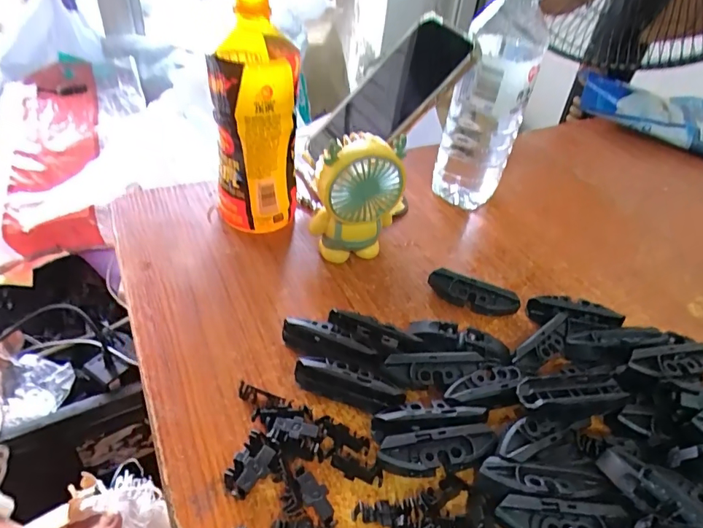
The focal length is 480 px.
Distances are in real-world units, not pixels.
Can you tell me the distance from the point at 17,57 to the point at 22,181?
0.364m

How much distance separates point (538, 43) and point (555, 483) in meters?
0.350

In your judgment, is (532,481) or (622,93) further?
(622,93)

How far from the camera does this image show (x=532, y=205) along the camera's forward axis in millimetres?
500

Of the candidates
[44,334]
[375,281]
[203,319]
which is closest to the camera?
[203,319]

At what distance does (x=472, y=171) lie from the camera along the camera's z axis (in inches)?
18.45

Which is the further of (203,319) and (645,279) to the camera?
(645,279)

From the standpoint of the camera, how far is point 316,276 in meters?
0.402

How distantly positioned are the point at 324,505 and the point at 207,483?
0.221 feet

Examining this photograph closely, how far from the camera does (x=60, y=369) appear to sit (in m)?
0.651

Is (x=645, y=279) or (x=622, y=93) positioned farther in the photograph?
(x=622, y=93)

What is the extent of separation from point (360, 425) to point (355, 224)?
0.160 m

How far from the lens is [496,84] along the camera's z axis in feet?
1.381

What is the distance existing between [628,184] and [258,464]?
1.755ft

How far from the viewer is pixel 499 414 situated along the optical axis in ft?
1.049

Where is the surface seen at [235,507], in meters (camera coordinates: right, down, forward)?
(-0.062, 0.131, 0.258)

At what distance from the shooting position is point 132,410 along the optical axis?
63.4 centimetres

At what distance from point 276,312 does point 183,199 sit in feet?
0.556

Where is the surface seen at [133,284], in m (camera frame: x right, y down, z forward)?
(-0.169, 0.016, 0.372)

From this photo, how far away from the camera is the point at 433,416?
0.945ft

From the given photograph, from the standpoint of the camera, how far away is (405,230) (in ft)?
1.501

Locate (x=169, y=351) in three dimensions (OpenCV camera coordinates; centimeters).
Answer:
(-12.4, 6.0, 32.8)

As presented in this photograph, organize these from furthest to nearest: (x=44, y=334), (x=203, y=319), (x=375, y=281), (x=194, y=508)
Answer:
(x=44, y=334) → (x=375, y=281) → (x=203, y=319) → (x=194, y=508)
